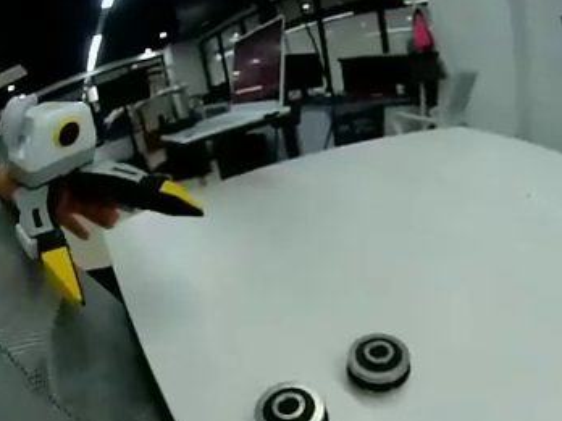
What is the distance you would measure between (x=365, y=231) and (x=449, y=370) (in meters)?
0.218

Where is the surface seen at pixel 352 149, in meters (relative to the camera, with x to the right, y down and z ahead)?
(0.169, -0.153, 0.806)

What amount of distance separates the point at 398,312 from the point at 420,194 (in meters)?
0.283

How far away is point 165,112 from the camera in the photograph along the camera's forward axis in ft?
14.136

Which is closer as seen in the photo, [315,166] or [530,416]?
[530,416]

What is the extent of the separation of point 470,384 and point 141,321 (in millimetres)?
289

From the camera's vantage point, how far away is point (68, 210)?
300 mm

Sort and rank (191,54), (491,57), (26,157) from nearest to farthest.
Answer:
(26,157) → (491,57) → (191,54)

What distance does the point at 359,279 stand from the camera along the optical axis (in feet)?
1.017

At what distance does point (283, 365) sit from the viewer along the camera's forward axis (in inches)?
8.83

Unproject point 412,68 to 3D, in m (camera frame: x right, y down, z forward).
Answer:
(0.910, -1.076, 2.200)

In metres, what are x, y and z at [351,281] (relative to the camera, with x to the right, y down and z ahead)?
(0.065, 0.065, 0.308)

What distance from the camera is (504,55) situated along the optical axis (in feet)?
5.552

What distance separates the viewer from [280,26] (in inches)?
28.08

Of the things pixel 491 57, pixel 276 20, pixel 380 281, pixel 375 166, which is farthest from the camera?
pixel 491 57

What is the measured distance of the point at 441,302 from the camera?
10.36 inches

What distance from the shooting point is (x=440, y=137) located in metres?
0.881

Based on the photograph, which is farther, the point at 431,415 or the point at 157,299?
the point at 157,299

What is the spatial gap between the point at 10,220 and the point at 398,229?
41.5 cm

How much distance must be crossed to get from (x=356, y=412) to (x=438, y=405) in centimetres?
5.4

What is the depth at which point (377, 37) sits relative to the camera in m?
3.349

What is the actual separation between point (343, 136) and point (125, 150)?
2.536 metres

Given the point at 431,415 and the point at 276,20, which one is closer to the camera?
the point at 431,415
